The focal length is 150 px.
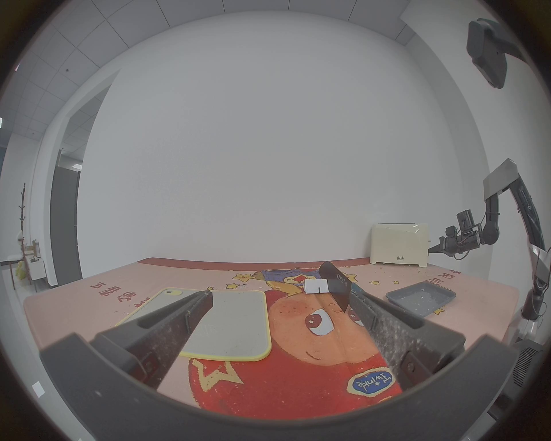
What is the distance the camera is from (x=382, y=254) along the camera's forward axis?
0.49 m

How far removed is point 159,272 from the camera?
410 mm

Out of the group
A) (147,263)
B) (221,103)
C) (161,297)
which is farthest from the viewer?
(221,103)

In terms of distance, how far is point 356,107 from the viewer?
1.917ft

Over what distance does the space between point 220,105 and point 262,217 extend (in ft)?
1.83

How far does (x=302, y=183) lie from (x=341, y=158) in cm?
22.3

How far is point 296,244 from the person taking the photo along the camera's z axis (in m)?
0.60

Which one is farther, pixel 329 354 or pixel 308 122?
pixel 308 122

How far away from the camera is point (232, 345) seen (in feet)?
0.54

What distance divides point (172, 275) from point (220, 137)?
0.57 meters

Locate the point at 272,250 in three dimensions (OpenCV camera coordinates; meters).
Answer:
(-0.019, 0.117, 0.600)

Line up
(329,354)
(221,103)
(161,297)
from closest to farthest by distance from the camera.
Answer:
(329,354)
(161,297)
(221,103)

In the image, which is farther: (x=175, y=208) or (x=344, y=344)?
(x=175, y=208)

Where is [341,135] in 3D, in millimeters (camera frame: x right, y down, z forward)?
(300, -402, 607)

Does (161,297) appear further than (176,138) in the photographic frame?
No

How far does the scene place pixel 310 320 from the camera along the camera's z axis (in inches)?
9.00

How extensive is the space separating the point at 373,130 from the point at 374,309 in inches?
33.41

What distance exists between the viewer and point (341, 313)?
24.0 centimetres

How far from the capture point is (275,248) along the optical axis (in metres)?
0.60

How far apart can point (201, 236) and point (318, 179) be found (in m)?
0.55

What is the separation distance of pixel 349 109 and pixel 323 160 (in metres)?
0.33

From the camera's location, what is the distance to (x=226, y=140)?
0.58 m

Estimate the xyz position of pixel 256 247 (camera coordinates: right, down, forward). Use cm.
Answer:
(-8.1, 10.4, 59.8)
